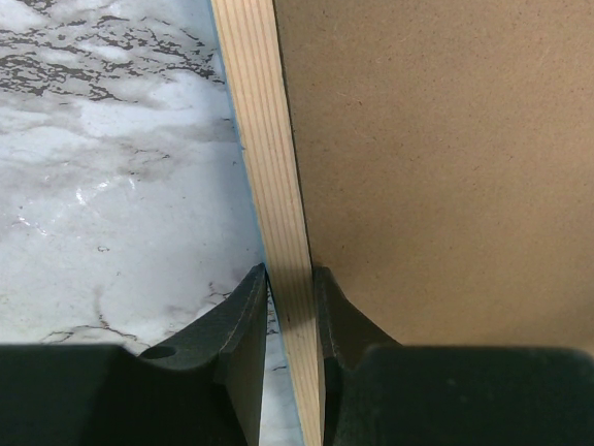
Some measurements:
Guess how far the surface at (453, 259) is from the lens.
About 16.0 cm.
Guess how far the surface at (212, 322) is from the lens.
About 9.2 cm.
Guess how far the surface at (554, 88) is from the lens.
About 13.5 cm.
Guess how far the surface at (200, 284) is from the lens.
About 15.3 cm.
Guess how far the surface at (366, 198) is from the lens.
About 14.1 cm.
